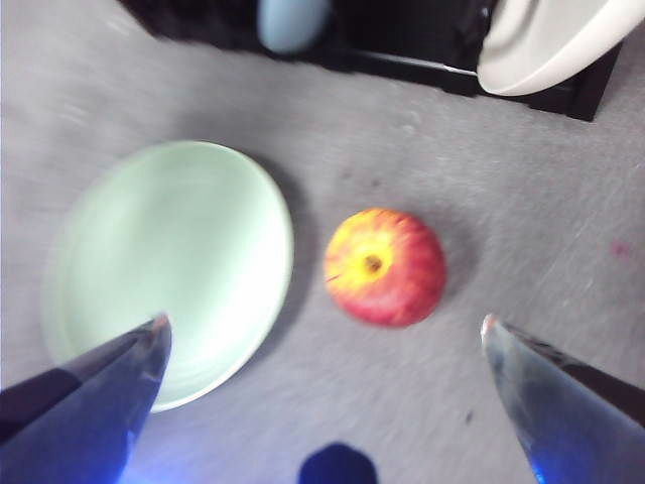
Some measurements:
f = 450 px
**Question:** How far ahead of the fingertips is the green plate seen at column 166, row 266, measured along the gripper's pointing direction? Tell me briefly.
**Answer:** 21.4cm more.

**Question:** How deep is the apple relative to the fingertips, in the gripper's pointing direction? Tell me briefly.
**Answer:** 11.2cm forward.

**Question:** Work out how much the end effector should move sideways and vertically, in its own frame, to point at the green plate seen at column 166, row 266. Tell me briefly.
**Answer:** Move the gripper 12.9cm left and 7.8cm down.

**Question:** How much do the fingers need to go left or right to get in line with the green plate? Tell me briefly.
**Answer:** My estimate is 12.9cm left.

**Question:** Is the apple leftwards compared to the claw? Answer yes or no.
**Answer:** No.

